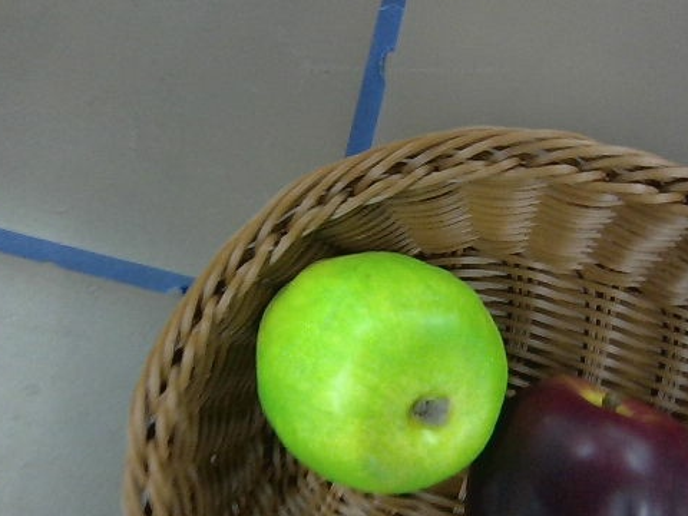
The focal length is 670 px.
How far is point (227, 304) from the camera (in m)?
0.209
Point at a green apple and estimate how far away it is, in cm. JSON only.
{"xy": [383, 356], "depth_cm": 20.1}
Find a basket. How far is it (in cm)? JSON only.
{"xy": [638, 273], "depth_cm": 25.3}
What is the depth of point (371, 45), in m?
0.278
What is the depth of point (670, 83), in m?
0.278
